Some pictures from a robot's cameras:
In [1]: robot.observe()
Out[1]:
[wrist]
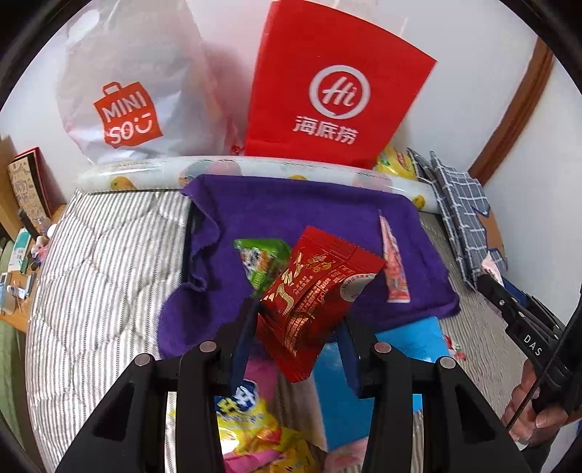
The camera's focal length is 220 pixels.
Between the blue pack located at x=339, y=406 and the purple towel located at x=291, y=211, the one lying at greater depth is the purple towel.
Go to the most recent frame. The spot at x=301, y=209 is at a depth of 30.6 cm.
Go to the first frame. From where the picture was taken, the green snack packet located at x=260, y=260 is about 18.8 cm away.
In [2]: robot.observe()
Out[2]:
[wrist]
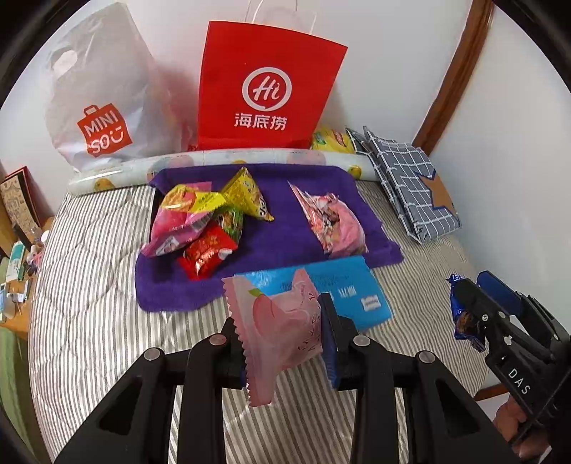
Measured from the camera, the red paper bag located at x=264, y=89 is 30.3 cm away.
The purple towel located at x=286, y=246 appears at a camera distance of 30.6 cm.
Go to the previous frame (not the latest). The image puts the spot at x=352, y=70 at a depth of 22.0 cm.
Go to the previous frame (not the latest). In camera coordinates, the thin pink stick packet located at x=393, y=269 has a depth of 26.9 cm.
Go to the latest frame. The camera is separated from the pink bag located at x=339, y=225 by 27.0 cm.
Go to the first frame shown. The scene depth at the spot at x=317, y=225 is 29.9 cm.
